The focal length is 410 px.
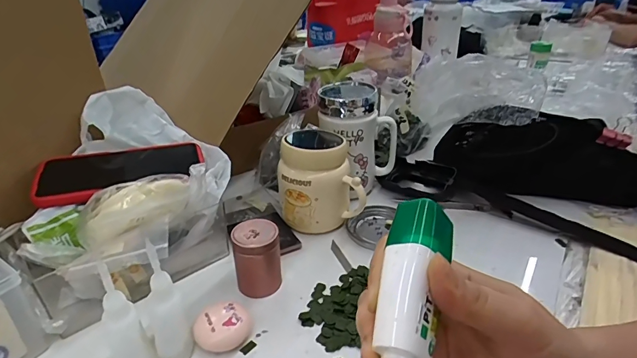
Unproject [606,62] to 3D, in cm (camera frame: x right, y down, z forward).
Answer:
(45.9, -18.5, 64.8)

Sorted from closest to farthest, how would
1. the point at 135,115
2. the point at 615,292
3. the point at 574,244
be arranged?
the point at 615,292 < the point at 574,244 < the point at 135,115

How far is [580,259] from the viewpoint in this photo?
1.455 ft

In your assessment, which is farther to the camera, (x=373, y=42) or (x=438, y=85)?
(x=373, y=42)

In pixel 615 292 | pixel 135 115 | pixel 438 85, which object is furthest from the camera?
pixel 438 85

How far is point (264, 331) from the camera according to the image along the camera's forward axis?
0.365 meters

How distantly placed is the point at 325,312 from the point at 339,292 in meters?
0.031

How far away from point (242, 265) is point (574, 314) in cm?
31.5

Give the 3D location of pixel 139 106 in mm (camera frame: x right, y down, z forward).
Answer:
(-227, -92, 517)

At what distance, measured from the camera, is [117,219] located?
1.167ft

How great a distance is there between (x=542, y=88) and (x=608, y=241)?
0.615 ft

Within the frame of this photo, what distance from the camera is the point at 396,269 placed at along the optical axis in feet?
0.605

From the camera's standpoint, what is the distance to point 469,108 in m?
0.571

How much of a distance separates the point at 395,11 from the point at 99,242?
0.716 m

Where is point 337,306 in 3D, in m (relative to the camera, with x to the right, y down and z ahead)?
(0.018, 0.121, 0.383)

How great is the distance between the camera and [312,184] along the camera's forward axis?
0.447 m

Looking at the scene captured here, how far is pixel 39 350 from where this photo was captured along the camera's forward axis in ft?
1.142

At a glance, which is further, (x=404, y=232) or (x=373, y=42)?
(x=373, y=42)

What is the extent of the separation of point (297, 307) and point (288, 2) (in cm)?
36.1

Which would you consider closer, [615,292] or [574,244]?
[615,292]

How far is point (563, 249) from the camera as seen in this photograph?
18.09 inches

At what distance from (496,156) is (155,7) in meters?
0.742

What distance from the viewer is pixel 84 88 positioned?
0.485 m
